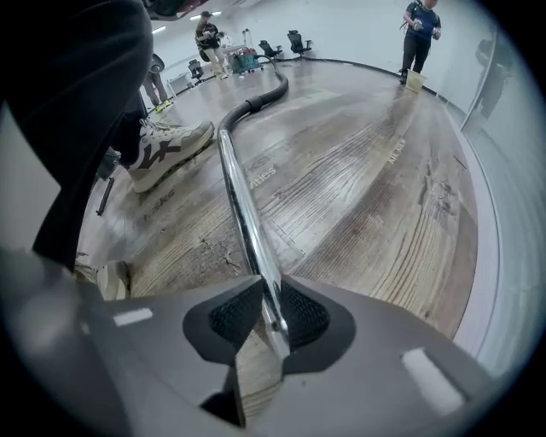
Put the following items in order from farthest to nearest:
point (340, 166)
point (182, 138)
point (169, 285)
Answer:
point (182, 138)
point (340, 166)
point (169, 285)

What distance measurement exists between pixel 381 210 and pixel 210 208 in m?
0.229

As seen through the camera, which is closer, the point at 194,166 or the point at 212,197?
the point at 212,197

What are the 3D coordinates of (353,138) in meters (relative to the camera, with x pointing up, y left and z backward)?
(0.155, -0.162, -0.216)

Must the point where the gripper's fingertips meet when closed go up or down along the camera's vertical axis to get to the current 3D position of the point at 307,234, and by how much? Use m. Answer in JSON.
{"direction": "up", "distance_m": 0.033}

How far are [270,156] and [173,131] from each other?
0.692ft

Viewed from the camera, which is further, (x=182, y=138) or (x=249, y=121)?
(x=249, y=121)

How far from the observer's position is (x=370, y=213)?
0.135 m

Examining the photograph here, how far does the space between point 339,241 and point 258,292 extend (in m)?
0.093

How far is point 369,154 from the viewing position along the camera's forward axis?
0.188 meters

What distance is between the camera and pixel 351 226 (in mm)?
132

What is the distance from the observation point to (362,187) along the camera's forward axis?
0.154 meters

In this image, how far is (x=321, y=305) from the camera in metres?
0.061

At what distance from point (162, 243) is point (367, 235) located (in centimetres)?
27.4

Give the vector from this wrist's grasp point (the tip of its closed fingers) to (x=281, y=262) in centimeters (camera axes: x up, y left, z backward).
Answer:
(0.5, -1.6, -2.1)

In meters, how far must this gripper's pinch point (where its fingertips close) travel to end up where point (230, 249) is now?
0.058

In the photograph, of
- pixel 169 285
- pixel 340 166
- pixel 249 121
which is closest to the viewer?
pixel 169 285

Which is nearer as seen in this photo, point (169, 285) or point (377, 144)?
point (169, 285)

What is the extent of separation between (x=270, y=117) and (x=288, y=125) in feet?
0.236

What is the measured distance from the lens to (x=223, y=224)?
16.0cm

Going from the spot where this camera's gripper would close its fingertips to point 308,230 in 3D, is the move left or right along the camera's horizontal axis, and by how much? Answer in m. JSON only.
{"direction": "right", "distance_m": 0.045}

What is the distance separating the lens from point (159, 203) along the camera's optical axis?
0.663 feet

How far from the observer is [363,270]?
0.356ft

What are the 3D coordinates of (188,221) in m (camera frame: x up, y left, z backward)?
(-0.009, 0.125, -0.171)

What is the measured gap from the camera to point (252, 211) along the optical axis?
0.505 ft

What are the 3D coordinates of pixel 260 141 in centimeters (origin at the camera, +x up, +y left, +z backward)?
(14.6, 2.5, -23.5)

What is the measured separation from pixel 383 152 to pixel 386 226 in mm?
169
